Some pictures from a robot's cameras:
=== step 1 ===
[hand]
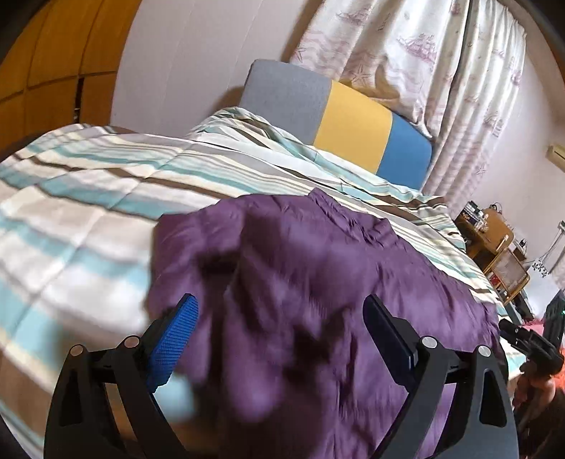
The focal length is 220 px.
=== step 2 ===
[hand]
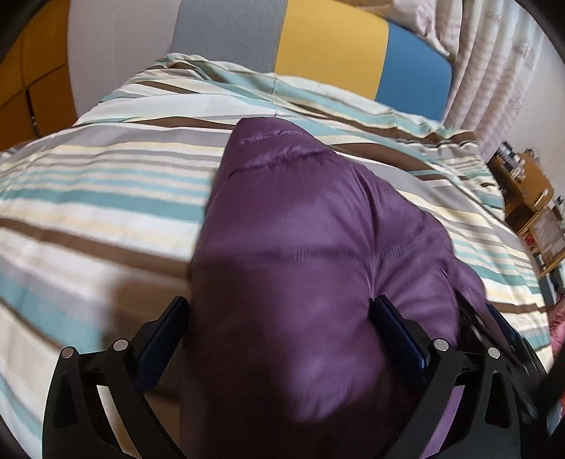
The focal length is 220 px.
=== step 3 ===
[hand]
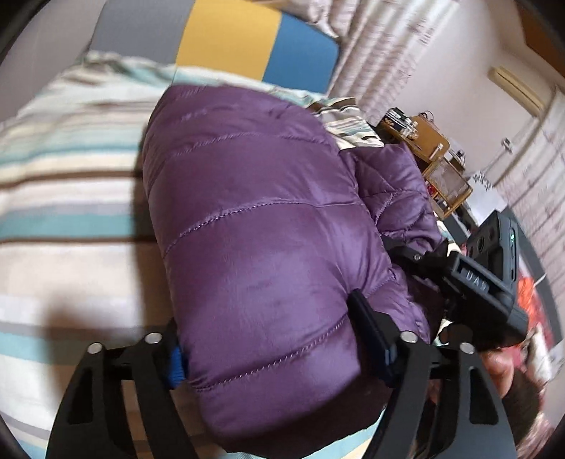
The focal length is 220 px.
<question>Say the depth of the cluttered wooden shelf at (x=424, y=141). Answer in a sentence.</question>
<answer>It's roughly 1608 millimeters from the lens.</answer>
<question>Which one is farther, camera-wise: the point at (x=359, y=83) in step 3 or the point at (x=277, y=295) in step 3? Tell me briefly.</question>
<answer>The point at (x=359, y=83) in step 3, by depth.</answer>
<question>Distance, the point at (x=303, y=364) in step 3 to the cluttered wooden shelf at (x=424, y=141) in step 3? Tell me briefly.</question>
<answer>2187 millimeters</answer>
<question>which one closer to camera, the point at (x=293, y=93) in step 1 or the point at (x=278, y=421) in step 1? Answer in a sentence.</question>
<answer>The point at (x=278, y=421) in step 1 is in front.</answer>
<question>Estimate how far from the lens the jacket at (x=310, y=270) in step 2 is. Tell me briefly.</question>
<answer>Looks like 102 millimeters.</answer>
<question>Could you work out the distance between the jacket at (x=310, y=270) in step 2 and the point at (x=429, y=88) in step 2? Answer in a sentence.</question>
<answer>It's about 1028 millimeters.</answer>
